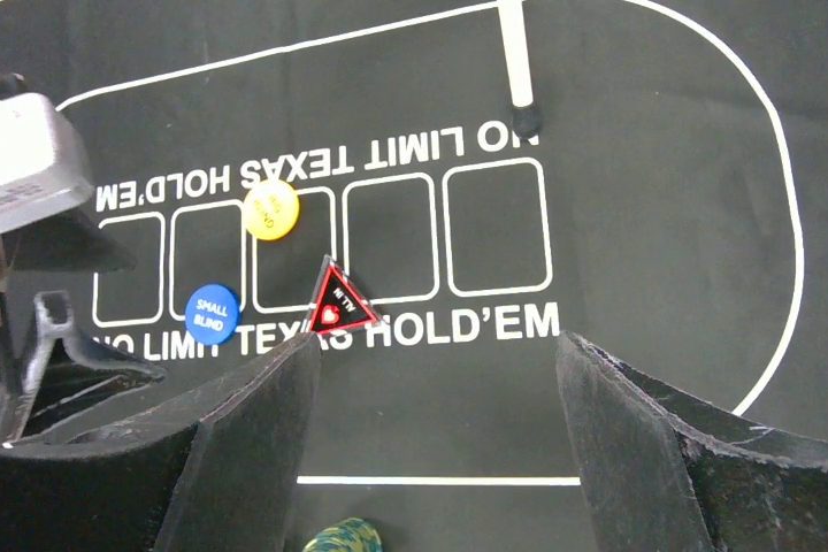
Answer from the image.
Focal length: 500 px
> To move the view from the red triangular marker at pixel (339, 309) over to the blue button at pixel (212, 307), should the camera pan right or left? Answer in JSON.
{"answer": "left"}
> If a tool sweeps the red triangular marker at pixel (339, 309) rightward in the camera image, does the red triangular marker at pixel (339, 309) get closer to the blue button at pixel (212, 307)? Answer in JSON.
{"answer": "no"}
